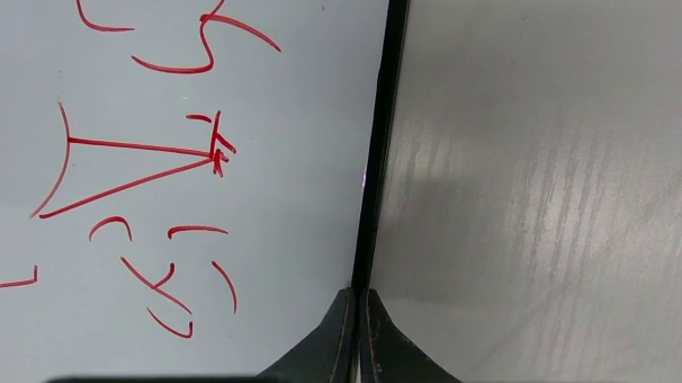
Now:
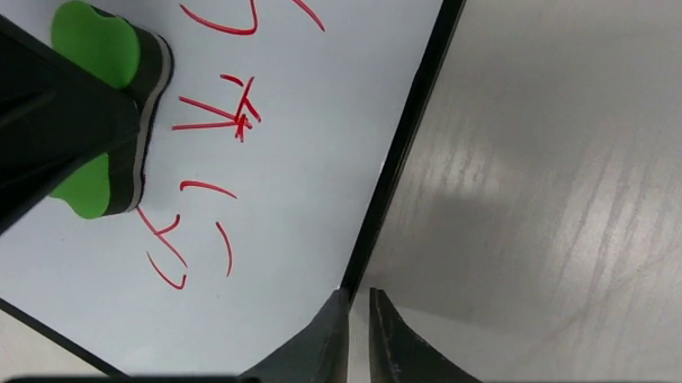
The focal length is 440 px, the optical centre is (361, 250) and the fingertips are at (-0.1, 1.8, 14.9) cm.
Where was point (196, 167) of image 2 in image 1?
[180, 211]
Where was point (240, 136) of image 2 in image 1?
[218, 171]
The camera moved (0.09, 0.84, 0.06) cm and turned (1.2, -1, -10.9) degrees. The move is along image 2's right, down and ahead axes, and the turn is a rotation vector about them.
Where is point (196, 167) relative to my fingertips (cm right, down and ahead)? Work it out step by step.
In image 1: (180, 211)
Lens distortion: small
Corrected for the turn = (180, 211) rotated by (-1.2, 1, 10.9) degrees = (199, 188)
Parallax in y = 188 - 167 = 21 px
Pixels from centre = 188 - 250 = -62 px
Depth = (focal length * move down - pixels from centre * move ahead) / parallax = (440 * 0.84 - (-62) * 0.06) / 21 = (369.6 - (-3.72)) / 21 = 373.32 / 21 = 17.8 cm
Right of the camera = (x - centre x) * depth / focal length = (196 - 361) * 17.8 / 440 = -6.7 cm
Down from the camera = (y - centre y) * depth / focal length = (167 - 250) * 17.8 / 440 = -3.4 cm
From the fingertips = (right, down, depth) - fingertips = (-6.7, -3.4, 17.8) - (-0.1, 1.8, 14.9) = (-6.6, -5.2, 2.9) cm
Between the fingers? no
